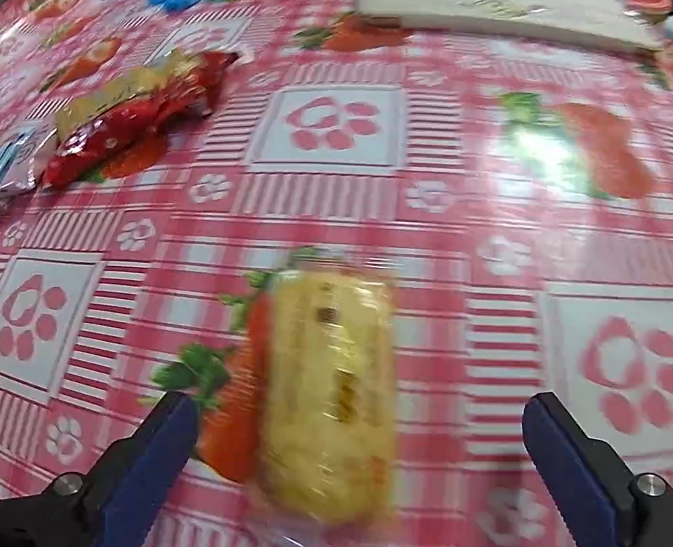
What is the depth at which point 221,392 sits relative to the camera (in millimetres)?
134

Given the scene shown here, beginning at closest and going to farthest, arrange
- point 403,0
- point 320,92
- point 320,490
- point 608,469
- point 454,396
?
point 608,469 → point 320,490 → point 454,396 → point 320,92 → point 403,0

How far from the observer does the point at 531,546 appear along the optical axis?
96 mm

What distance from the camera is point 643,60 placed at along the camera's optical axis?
0.233 metres

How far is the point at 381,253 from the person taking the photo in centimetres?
15.8

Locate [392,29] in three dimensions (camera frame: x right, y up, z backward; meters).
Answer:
(0.038, 0.172, -0.261)

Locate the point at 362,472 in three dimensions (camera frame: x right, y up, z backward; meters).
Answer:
(0.006, -0.053, -0.104)

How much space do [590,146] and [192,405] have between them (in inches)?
8.25

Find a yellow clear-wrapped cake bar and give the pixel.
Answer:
(331, 398)

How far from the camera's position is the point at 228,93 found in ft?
0.756

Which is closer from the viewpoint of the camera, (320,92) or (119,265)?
(119,265)

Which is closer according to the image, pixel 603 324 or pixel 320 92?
pixel 603 324

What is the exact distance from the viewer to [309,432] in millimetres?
109

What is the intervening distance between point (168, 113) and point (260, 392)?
15.2cm

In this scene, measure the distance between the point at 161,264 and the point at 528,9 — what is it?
1.013 ft

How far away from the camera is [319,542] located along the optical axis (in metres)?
0.105

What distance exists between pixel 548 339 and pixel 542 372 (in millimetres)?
13

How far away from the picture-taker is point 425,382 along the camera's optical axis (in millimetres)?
130
